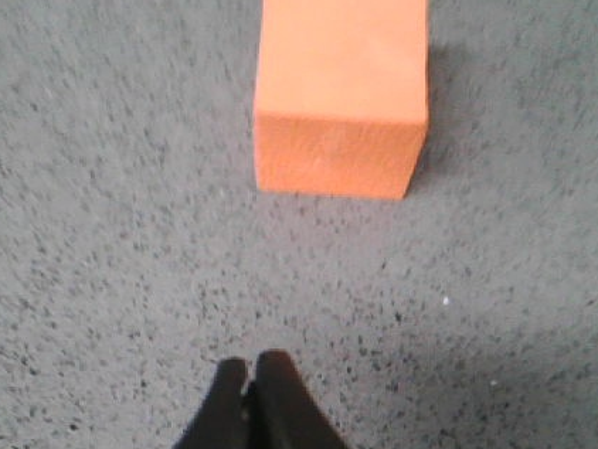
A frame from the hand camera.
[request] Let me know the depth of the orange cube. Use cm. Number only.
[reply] 23.1
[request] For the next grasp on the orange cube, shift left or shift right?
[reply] right
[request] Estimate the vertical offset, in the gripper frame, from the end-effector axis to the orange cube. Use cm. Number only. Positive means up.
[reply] 2.6
